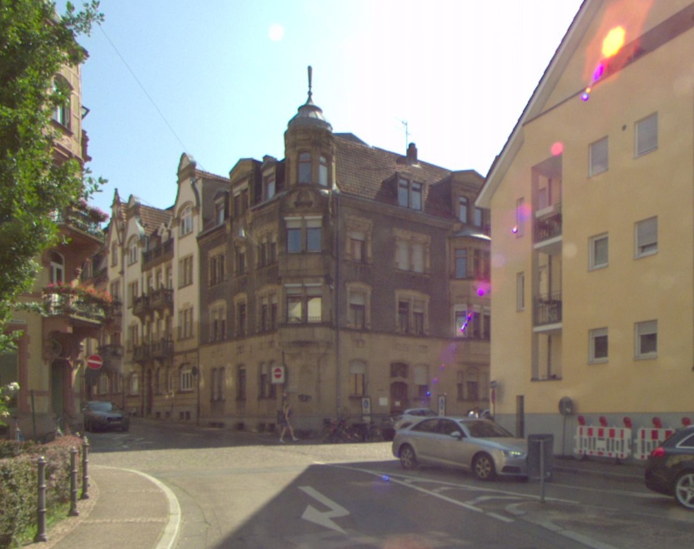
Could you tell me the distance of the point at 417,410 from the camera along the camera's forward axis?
2733 centimetres

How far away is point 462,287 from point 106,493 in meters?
25.8

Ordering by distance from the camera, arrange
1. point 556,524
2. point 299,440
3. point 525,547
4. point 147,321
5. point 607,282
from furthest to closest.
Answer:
point 147,321
point 299,440
point 607,282
point 556,524
point 525,547

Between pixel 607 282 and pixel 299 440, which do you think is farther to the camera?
pixel 299 440

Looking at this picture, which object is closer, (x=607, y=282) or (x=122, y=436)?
(x=607, y=282)

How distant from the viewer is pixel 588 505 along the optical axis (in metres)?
9.39

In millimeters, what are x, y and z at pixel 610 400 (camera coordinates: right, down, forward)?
(7565, 3467, 15813)

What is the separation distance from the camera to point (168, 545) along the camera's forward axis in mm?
6745

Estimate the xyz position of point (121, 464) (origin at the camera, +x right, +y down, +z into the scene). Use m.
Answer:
(-6.54, 5.51, 17.16)

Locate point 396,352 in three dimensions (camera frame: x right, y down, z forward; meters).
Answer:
(2.69, 4.08, 31.20)

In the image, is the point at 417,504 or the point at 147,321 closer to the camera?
the point at 417,504

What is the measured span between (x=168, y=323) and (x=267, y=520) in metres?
35.8

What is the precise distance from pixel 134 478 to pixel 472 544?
30.1 ft

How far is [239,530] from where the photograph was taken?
7984 millimetres

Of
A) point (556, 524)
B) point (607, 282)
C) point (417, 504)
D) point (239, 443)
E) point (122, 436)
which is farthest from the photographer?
point (122, 436)

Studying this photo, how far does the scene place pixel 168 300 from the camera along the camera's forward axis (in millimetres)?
41824

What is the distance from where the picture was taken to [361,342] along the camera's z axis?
3030cm

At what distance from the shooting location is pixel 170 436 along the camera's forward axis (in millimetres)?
28385

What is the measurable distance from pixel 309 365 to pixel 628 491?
18970 millimetres

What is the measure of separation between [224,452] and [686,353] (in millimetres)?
15263

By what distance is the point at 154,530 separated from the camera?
7.39 m

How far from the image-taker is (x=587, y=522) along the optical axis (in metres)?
7.53

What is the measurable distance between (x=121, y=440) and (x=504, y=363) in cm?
1746
